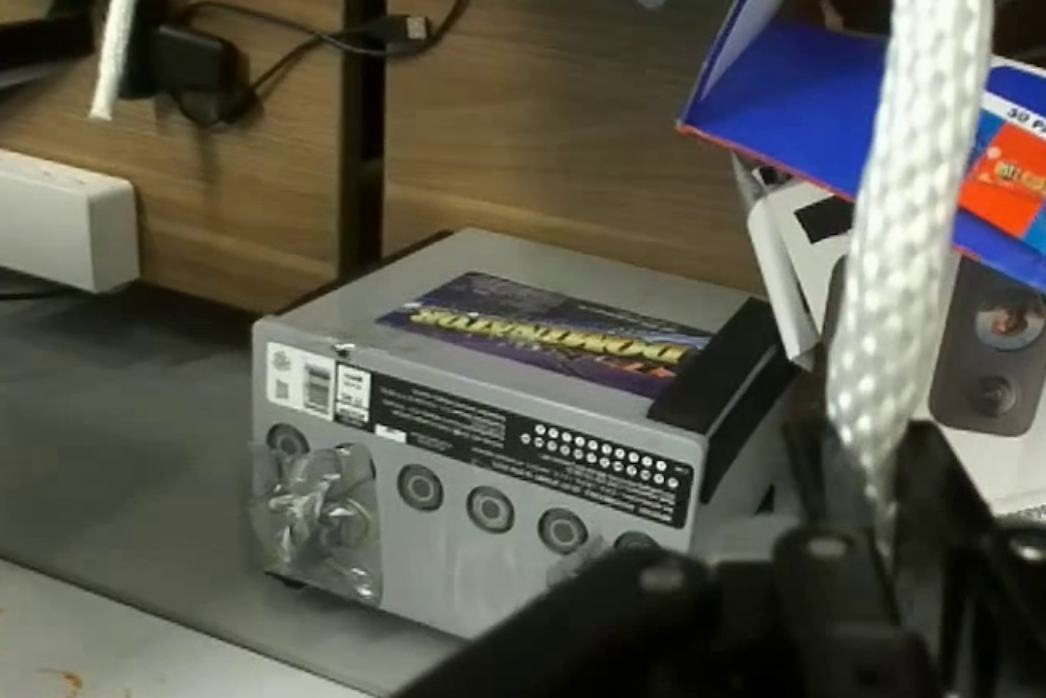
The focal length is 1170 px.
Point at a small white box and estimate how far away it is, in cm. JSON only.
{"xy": [31, 213], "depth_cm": 81.6}
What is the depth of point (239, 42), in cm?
76.2
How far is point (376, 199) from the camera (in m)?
0.796
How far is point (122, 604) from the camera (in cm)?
61.0
